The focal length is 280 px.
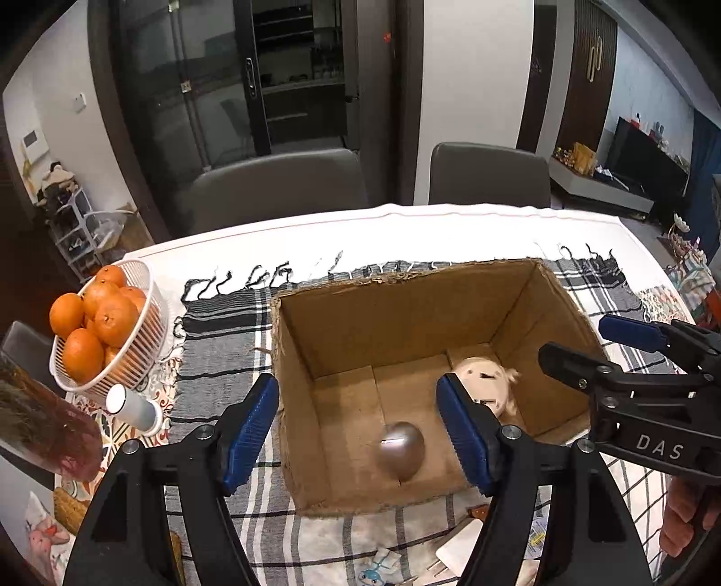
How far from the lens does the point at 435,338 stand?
0.910ft

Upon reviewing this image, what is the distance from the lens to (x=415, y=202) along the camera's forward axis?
1.43 metres

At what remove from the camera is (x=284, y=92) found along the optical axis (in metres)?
2.23

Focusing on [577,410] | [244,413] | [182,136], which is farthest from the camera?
[182,136]

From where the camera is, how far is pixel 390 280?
0.20 m

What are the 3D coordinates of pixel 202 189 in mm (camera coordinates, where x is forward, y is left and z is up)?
(465, 316, 240)

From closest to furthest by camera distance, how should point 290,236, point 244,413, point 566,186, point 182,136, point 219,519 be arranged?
point 219,519, point 244,413, point 290,236, point 182,136, point 566,186

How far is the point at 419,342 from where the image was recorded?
0.28 meters

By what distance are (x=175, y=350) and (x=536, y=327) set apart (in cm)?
44.9

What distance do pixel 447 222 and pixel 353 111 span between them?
1.13m

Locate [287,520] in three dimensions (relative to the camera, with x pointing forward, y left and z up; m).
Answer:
(0.207, 0.069, -0.210)

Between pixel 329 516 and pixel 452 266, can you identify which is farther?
pixel 452 266

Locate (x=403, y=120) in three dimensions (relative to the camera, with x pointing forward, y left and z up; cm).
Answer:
(108.3, -21.6, 87.7)

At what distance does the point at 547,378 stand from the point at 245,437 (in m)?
0.26

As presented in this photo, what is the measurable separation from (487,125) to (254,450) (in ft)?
5.08

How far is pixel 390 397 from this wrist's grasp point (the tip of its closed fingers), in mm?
169

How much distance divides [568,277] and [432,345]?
33.8 cm

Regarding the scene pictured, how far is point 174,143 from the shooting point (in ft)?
3.33

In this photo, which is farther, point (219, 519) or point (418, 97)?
point (418, 97)

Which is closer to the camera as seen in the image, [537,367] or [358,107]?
[537,367]

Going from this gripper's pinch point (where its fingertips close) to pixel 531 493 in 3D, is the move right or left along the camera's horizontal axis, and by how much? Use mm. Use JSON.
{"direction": "right", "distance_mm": 44}

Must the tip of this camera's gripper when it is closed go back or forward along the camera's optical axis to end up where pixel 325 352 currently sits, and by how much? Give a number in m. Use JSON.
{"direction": "forward", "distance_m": 0.127}

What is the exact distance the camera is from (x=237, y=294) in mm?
392

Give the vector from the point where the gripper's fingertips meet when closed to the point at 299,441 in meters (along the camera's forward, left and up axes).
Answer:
(0.024, 0.036, -0.048)

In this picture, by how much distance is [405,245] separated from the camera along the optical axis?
449 millimetres

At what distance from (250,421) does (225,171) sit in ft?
1.78

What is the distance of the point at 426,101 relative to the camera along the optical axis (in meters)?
0.98
